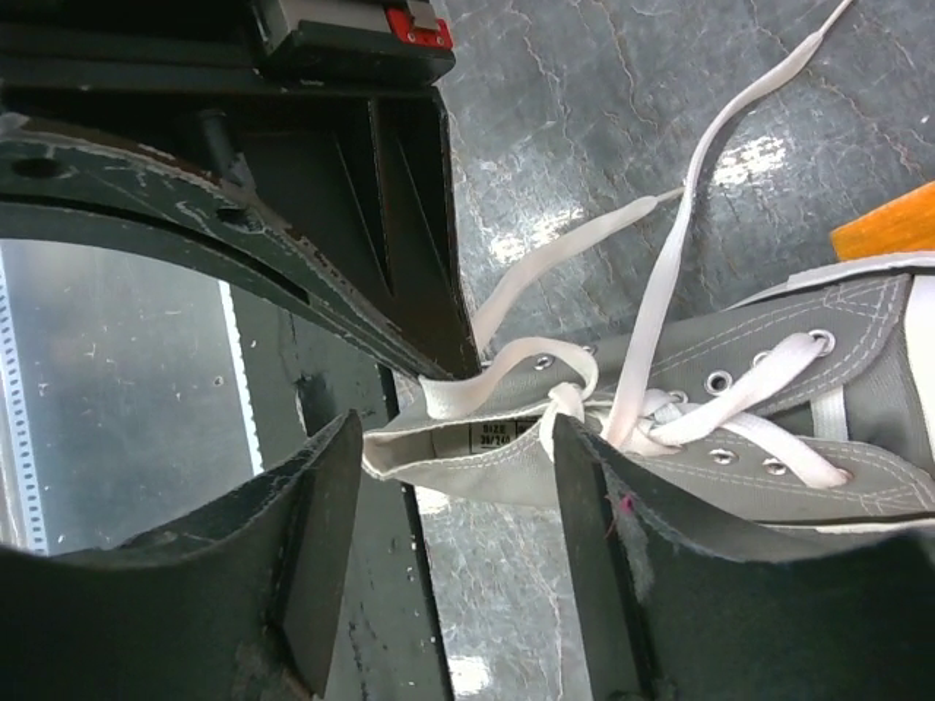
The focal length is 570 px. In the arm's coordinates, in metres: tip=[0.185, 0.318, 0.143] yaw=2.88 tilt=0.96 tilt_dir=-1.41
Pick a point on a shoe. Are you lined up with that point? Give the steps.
Shoe: pixel (783, 415)
Spot straight below the gripper: (553, 405)
Gap right in the picture: about 0.073 m
Gap up in the picture: about -0.001 m
Picture right, in the arm's axes = (cos(yaw), sin(yaw)) = (cos(2.88), sin(2.88)) = (-0.966, 0.259)
Picture up, in the arm's axes = (-sin(yaw), cos(yaw)) = (-0.259, -0.966)
Move = gap right * picture right + gap up * picture up = 0.073 * (-0.966, 0.259) + (-0.001) * (-0.259, -0.966) = (-0.070, 0.020) m
New position = tip + move = (0.185, 0.318) + (-0.070, 0.020) = (0.115, 0.338) m
Distance to move = sqrt((-0.070)^2 + 0.020^2) = 0.073 m
Lined up (within 0.02 m)? 0.073 >= 0.02, so no
